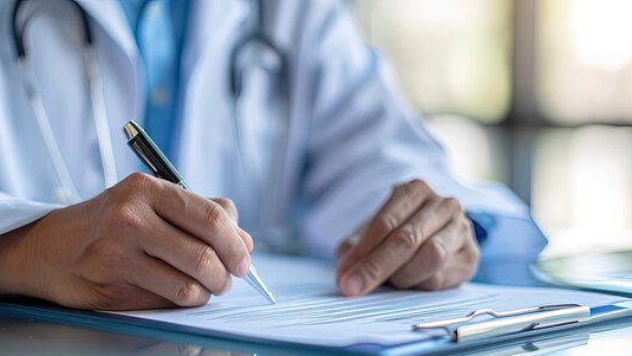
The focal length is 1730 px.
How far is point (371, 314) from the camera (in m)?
1.029
